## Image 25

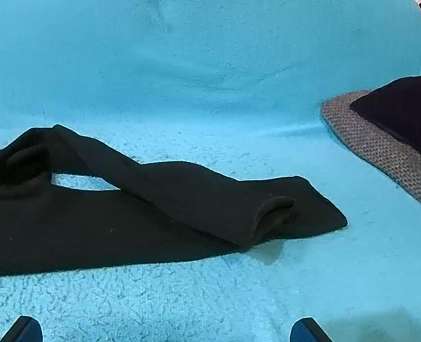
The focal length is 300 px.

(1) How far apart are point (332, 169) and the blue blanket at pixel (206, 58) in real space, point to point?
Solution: ~334 millimetres
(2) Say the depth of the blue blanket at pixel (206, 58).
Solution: ~596 millimetres
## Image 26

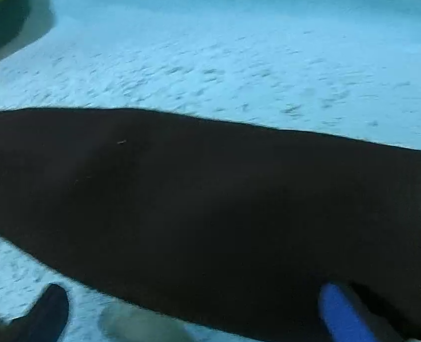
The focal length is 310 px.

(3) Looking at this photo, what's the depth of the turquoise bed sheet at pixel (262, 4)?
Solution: ~377 millimetres
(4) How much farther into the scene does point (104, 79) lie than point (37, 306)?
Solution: ~185 millimetres
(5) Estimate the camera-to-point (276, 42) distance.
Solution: ~277 millimetres
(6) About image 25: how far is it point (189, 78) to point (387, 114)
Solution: ~393 millimetres
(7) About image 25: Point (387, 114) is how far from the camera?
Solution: ~484 millimetres
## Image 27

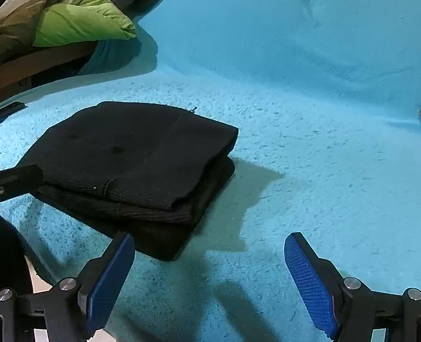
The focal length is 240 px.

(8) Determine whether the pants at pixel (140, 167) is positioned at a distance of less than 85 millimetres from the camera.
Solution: No
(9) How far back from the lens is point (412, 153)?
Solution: ~343 millimetres
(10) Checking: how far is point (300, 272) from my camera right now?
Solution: ~93 millimetres
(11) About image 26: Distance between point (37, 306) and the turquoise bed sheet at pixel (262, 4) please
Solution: ~426 millimetres
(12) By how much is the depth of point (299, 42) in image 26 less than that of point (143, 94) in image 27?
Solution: 210 millimetres
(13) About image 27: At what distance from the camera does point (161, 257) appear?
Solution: ~175 millimetres
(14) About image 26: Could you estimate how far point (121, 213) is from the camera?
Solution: ~142 millimetres
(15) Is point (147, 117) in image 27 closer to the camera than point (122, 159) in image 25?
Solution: Yes
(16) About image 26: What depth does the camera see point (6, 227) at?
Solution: ~143 millimetres
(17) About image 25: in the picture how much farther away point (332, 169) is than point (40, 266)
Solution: ~259 millimetres
